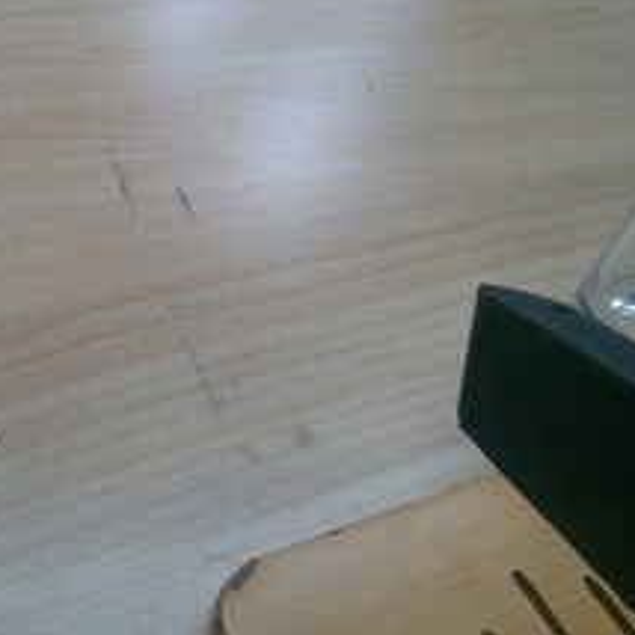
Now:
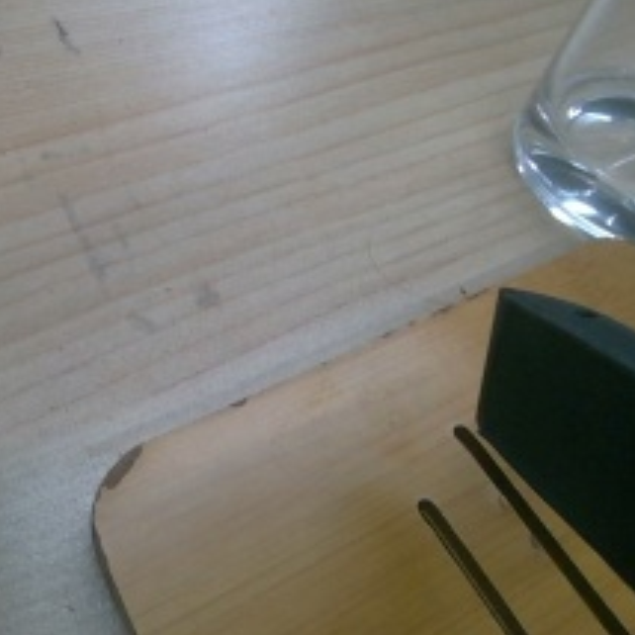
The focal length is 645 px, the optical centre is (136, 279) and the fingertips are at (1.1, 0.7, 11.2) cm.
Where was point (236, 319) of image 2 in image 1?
[327, 458]
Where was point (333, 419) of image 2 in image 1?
[411, 553]
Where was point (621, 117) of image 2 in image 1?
out of view
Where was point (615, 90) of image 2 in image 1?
out of view
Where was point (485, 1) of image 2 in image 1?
[542, 192]
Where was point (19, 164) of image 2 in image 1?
[151, 311]
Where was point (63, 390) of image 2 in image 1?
[187, 505]
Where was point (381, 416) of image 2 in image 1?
[451, 555]
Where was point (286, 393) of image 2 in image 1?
[372, 526]
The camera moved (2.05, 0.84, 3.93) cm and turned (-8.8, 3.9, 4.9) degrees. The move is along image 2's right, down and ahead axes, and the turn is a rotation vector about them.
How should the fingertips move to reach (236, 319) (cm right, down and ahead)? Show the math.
Match in image 1: (327, 458)
Lens distortion: small
Without the rotation = (327, 458) rotated by (8.8, -3.9, -4.9) degrees = (285, 339)
Disparity in x = 285 - 236 = 49 px
Pixels from centre = 285 - 136 = 149 px
Depth = (focal length * move right - pixels from centre * move ahead) / disparity = (645 * 2.05 - 149 * 3.93) / 49 = (1322.25 - 585.57) / 49 = 736.68 / 49 = 15.0 cm
Right of the camera = (x - centre x) * depth / focal length = (236 - 136) * 15.0 / 645 = 2.3 cm
Down from the camera = (y - centre y) * depth / focal length = (319 - 279) * 15.0 / 645 = 0.9 cm
From the fingertips = (right, down, depth) - fingertips = (2.3, 0.9, 15.0) - (1.1, 0.7, 11.2) = (1.2, 0.2, 3.8) cm
Is that point where the fingertips would close? no
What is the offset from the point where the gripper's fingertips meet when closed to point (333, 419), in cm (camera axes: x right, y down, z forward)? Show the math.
Match in image 1: (411, 553)
Lens distortion: small, but the shift is too small to rely on once the turn is undone
Depth by eye ~ 11.7 cm
Right of the camera = (x - centre x) * depth / focal length = (333 - 136) * 11.7 / 645 = 3.6 cm
Down from the camera = (y - centre y) * depth / focal length = (419 - 279) * 11.7 / 645 = 2.5 cm
From the fingertips = (right, down, depth) - fingertips = (3.6, 2.5, 11.7) - (1.1, 0.7, 11.2) = (2.5, 1.8, 0.5) cm
Is that point where the fingertips would close? no
